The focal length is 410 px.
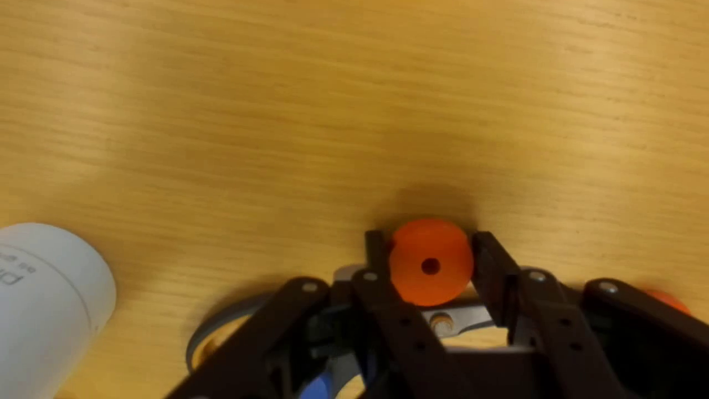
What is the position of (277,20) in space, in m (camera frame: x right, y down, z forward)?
(-0.027, -0.063, 0.141)

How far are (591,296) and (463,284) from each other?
5.0 cm

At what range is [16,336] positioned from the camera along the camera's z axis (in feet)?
0.420

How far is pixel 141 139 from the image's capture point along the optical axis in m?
0.158

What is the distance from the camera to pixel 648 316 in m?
0.105

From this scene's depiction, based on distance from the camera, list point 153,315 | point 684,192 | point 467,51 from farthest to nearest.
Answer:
point 153,315, point 684,192, point 467,51

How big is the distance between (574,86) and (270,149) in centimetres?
11.6

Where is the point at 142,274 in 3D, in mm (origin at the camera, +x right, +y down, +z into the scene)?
(-94, 32, 180)

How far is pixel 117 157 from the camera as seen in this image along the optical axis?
160mm

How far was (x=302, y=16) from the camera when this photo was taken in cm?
14.1

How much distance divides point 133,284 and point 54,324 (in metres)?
0.040

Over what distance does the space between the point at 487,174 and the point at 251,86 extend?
3.83 inches

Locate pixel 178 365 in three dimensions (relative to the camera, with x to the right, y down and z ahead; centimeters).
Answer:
(-8.7, 8.0, 20.0)

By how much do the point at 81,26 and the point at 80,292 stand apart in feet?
0.324

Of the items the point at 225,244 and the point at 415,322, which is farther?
the point at 225,244

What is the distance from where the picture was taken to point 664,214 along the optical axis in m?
0.169

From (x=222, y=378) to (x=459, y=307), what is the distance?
4.74 inches

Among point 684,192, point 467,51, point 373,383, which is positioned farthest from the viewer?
point 684,192

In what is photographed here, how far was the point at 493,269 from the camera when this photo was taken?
143 mm

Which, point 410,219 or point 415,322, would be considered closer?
point 415,322

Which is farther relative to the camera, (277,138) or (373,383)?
(277,138)

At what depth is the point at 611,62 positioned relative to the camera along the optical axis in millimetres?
146

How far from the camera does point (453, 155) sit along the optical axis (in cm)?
16.0
